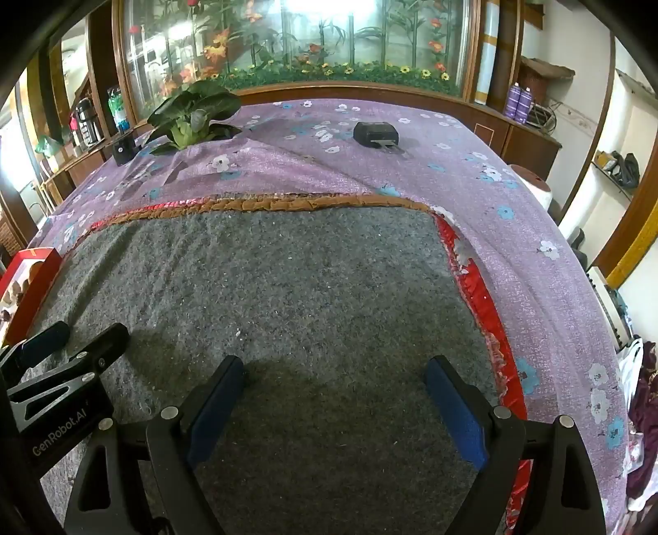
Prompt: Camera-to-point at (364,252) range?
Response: 15.8 centimeters.

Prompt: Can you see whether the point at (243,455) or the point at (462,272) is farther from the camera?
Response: The point at (462,272).

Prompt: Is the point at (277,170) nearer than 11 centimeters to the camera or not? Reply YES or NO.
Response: NO.

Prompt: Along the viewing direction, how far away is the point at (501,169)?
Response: 25.8 centimeters.

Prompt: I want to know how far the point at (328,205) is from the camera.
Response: 18.0 centimeters.

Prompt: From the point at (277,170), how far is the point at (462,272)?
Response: 19.4 centimeters.

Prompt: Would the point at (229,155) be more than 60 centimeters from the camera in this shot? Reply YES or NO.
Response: NO.

